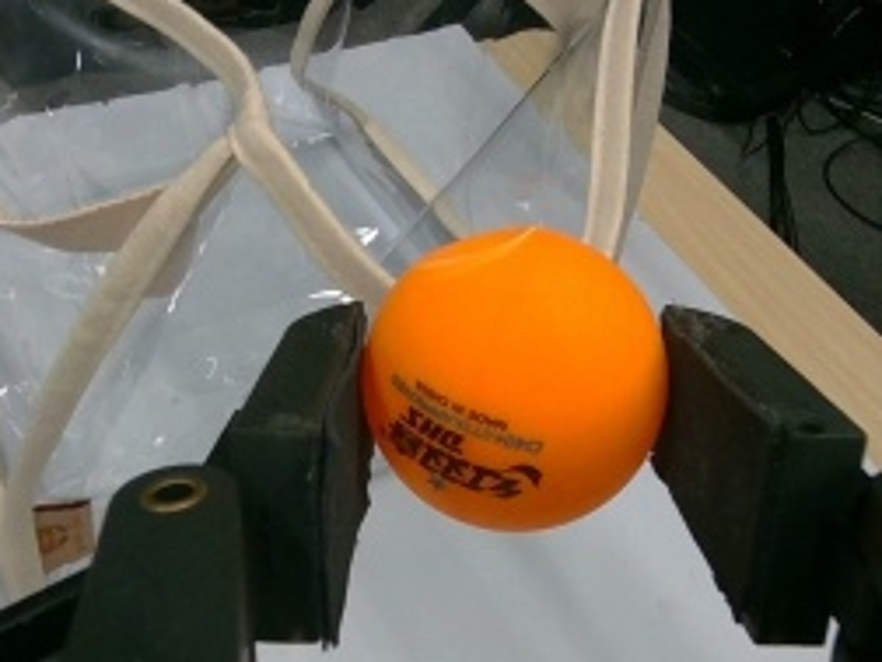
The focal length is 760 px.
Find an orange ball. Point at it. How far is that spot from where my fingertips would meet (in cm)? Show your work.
Where the fingertips would meet: pixel (510, 365), depth: about 11.2 cm
Orange ball: pixel (516, 366), depth: about 7.4 cm
Ahead = object depth - fingertip depth = 7.4 - 11.2 = -3.8 cm
Right of the fingertips: about -0.2 cm
Down from the fingertips: about -0.2 cm
Total distance = sqrt(ahead^2 + right^2 + down^2) = sqrt((-3.8)^2 + (-0.2)^2 + (-0.2)^2) = 3.8 cm
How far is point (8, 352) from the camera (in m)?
0.328
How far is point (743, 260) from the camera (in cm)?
47.2
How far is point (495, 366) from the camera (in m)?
0.074
